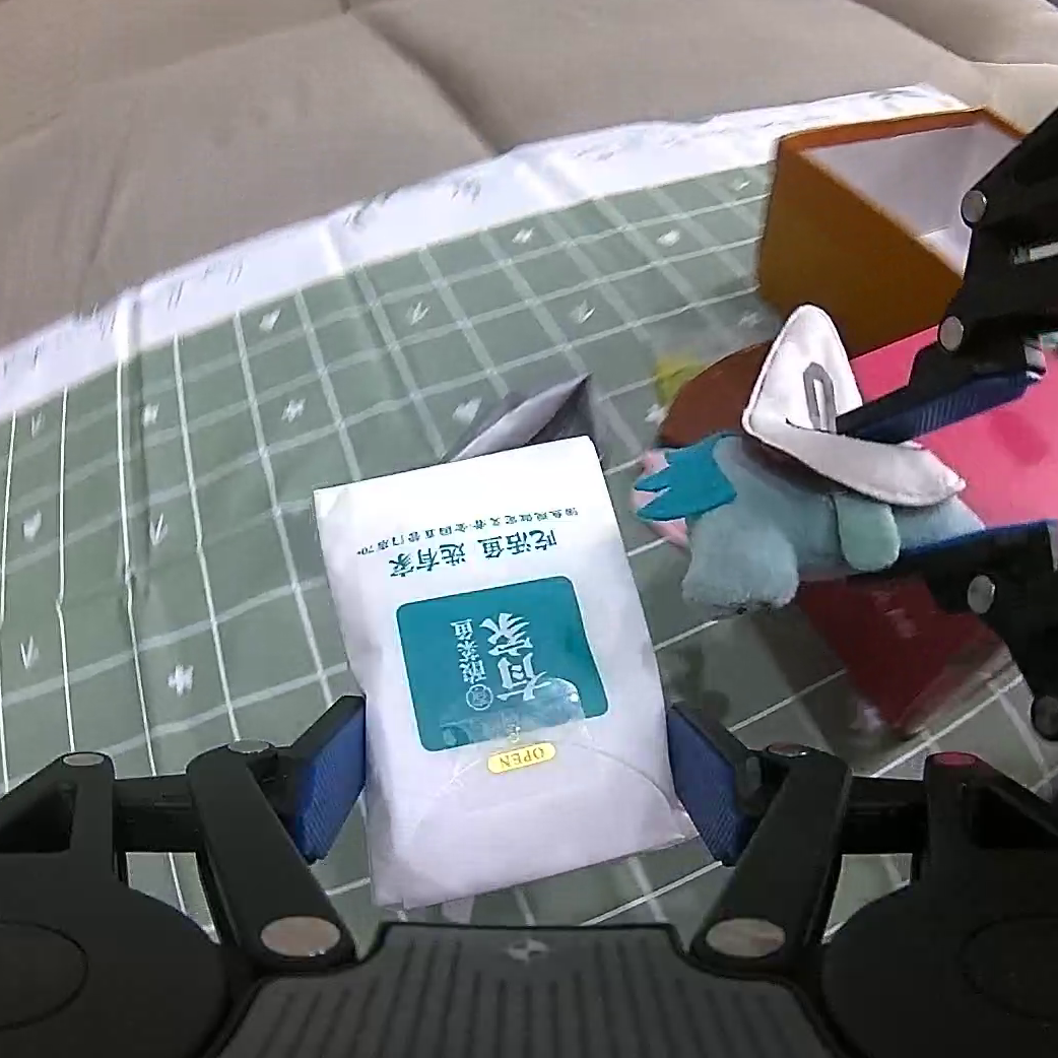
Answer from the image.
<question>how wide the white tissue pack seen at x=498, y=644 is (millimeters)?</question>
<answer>55</answer>
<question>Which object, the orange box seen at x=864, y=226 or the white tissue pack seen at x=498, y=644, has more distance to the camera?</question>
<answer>orange box</answer>
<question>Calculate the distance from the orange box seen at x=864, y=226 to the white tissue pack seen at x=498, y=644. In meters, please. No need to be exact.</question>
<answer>0.32</answer>
